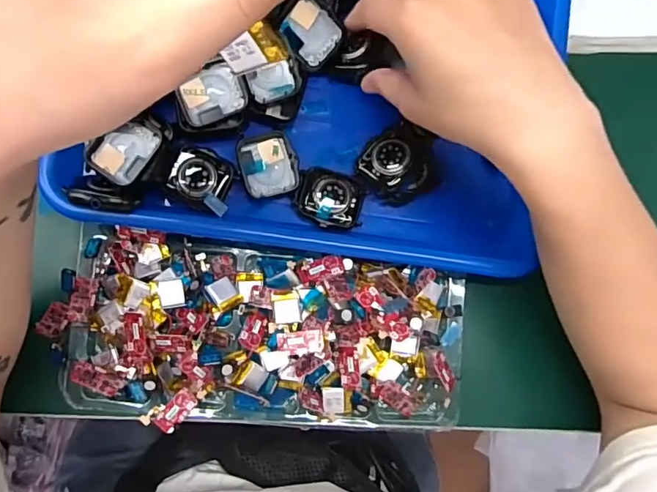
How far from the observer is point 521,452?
2.406 ft

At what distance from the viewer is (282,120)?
34.0 cm

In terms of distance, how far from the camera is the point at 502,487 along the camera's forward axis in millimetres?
739

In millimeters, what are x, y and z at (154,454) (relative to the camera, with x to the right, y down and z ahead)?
(-170, 204, 465)

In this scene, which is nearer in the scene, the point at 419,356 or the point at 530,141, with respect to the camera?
the point at 530,141

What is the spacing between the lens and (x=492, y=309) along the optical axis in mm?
364

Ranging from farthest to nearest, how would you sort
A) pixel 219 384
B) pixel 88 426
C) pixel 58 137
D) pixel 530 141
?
1. pixel 88 426
2. pixel 219 384
3. pixel 530 141
4. pixel 58 137

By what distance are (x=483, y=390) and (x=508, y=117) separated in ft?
0.68

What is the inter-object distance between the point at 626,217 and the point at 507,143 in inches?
2.96

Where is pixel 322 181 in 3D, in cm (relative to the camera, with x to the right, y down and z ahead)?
(-0.5, -4.2, 33.6)

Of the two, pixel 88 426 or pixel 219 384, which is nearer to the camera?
pixel 219 384

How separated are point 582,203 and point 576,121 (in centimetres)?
4.0

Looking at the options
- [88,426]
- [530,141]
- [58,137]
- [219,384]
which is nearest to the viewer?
[58,137]

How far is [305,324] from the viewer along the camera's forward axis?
0.32m

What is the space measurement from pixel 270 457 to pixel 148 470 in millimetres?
134

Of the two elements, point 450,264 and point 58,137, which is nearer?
point 58,137

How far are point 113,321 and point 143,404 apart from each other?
0.197ft

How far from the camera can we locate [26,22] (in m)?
0.10

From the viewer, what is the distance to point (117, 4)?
0.367ft

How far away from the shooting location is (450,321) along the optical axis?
0.35 meters

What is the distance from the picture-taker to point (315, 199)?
0.34m

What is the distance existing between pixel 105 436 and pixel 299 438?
0.736 feet

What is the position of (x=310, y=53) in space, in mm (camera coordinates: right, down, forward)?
(-13, -128, 347)
